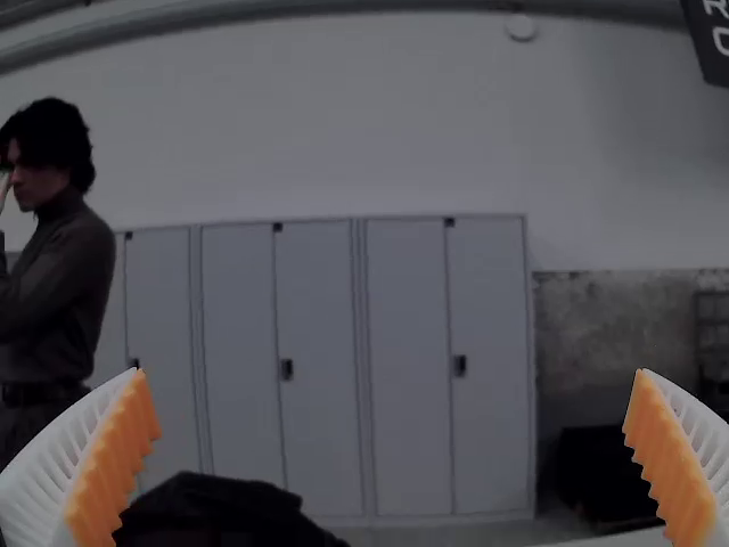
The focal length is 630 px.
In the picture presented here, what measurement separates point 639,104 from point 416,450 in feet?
9.58

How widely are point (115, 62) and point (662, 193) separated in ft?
13.49

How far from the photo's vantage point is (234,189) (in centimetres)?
388.8

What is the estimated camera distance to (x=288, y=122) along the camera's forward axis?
393.9 cm

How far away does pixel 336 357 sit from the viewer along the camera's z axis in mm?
3561

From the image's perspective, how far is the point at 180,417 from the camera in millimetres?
3560

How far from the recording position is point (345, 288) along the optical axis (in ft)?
11.78

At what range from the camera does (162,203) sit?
12.646ft

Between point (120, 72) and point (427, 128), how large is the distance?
2.28 m

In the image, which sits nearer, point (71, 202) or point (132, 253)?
point (71, 202)

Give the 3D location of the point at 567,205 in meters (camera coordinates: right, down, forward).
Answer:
(1.145, -0.532, 4.072)

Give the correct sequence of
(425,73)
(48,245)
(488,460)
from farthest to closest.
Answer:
(425,73) → (488,460) → (48,245)

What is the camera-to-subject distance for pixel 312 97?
13.007 ft

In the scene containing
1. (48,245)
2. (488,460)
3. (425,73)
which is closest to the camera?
(48,245)

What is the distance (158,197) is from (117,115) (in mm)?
734

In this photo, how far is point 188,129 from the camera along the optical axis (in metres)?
3.90

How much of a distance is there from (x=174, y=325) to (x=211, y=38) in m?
2.02

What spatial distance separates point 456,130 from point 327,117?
2.787ft

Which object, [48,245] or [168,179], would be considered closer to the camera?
[48,245]

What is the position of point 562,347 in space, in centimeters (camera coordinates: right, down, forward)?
(109.8, 41.5, 406.1)

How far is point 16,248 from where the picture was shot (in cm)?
367.9

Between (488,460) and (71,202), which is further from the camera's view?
(488,460)

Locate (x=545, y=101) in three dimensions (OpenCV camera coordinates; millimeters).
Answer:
(1026, -1271, 4109)
